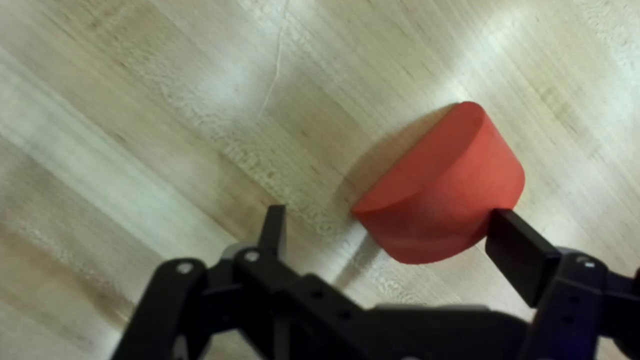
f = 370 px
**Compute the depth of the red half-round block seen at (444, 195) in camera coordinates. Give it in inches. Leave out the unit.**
5.9

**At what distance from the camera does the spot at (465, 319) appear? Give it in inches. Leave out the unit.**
3.6

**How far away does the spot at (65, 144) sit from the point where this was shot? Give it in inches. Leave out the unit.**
6.2

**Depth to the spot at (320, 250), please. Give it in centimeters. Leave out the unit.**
18.9

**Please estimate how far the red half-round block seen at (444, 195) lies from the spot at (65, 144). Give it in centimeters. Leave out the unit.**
16.2

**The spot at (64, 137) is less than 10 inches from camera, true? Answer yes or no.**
yes

